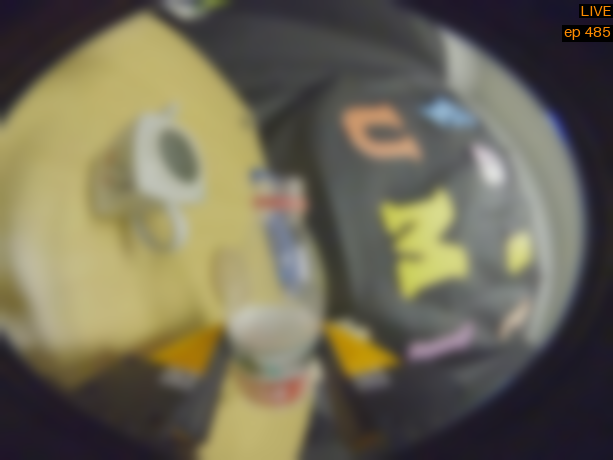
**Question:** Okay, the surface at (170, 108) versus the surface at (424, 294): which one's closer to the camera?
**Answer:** the surface at (170, 108)

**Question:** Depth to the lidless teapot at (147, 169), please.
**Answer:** about 82 millimeters

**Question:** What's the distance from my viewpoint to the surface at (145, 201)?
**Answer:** about 91 millimeters

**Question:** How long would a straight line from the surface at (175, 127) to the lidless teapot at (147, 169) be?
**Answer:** about 56 millimeters

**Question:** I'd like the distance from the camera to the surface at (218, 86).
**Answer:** about 477 millimeters

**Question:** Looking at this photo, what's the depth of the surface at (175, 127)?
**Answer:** about 109 millimeters

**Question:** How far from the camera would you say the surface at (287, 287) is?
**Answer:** about 101 millimeters

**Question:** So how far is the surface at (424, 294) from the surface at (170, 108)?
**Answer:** about 803 millimeters

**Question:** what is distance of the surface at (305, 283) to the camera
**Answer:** about 105 millimeters

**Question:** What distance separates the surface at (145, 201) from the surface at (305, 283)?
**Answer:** about 105 millimeters

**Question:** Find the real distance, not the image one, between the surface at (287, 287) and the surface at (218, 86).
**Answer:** about 737 millimeters

